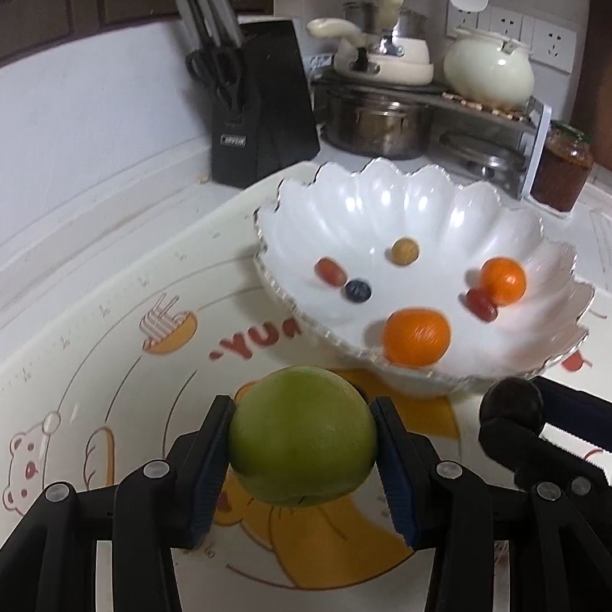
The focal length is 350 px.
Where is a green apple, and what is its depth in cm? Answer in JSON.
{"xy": [302, 436], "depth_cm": 8.9}
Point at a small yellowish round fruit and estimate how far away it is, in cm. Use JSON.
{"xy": [404, 251], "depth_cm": 30.8}
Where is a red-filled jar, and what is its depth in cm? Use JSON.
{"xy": [562, 167], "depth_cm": 40.3}
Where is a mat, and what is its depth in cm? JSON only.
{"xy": [40, 361], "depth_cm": 24.8}
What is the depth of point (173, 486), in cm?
7.3
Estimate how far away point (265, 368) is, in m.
0.25
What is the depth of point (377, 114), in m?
0.49
